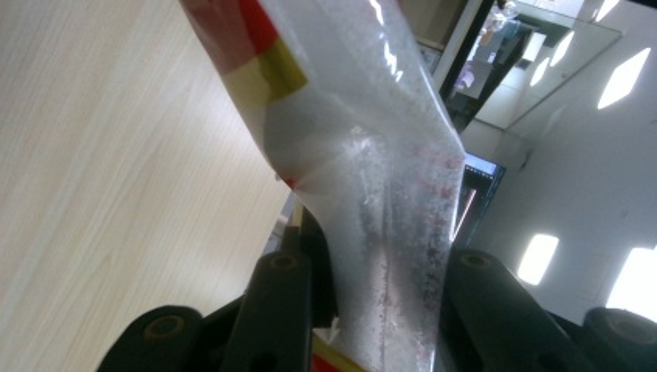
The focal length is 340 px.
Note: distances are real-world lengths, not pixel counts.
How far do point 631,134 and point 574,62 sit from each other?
1.217 metres

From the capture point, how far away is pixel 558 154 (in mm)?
3340

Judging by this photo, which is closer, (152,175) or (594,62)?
(152,175)

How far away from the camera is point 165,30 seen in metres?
0.196

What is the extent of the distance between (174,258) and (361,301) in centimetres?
26.1

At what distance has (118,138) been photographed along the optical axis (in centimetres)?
19.6

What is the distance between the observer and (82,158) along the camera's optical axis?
0.180m

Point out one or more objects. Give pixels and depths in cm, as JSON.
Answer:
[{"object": "bag", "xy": [364, 155], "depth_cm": 7.3}]

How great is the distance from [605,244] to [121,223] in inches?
128.51

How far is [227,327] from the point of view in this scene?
66 mm

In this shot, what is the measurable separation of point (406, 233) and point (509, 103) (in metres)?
4.399

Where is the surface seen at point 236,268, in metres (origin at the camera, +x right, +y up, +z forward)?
(-0.112, -0.102, 0.414)

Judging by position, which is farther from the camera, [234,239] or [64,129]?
[234,239]

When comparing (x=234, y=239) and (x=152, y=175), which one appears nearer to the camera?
(x=152, y=175)

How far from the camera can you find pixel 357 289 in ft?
0.244

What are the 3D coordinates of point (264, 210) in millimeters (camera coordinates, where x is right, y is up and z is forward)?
(-80, -30, 424)

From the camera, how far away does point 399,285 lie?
72 millimetres

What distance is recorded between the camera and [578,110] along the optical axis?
332.7 centimetres
